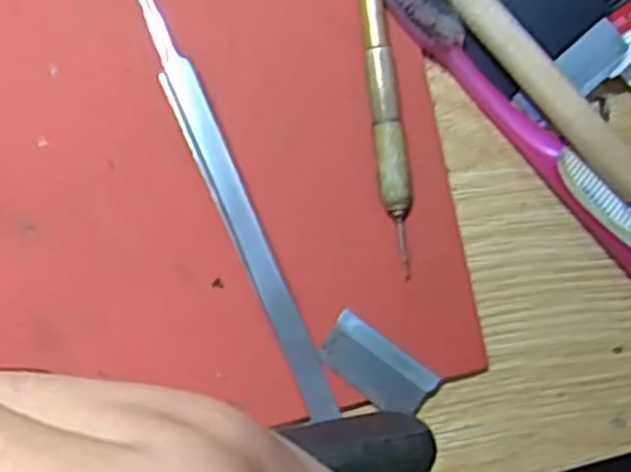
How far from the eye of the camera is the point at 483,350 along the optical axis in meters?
0.254

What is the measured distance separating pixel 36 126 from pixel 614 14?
185 millimetres

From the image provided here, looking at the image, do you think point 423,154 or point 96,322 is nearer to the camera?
point 96,322

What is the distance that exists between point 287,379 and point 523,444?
88 mm

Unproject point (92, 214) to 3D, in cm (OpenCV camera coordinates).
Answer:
(-6.8, -0.6, 22.4)

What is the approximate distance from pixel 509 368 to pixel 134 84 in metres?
0.154

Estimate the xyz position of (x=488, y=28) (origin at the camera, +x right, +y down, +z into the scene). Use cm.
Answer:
(5.3, -6.4, 24.4)

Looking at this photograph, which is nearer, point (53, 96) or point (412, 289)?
point (53, 96)

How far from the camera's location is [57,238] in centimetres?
22.1

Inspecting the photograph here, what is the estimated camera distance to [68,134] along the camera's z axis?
0.733 ft

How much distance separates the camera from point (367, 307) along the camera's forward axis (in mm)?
240

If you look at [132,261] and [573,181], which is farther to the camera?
[573,181]

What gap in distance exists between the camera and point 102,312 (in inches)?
8.77

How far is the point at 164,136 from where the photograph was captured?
0.230 m

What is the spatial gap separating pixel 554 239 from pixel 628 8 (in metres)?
0.076

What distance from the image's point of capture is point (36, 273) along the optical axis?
0.219m

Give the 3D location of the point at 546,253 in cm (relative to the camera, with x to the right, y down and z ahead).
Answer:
(7.8, 0.7, 26.4)

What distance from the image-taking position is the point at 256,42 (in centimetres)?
23.5

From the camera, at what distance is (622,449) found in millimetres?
266

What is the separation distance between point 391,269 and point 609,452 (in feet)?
0.343

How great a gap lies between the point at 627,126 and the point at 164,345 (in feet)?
0.576
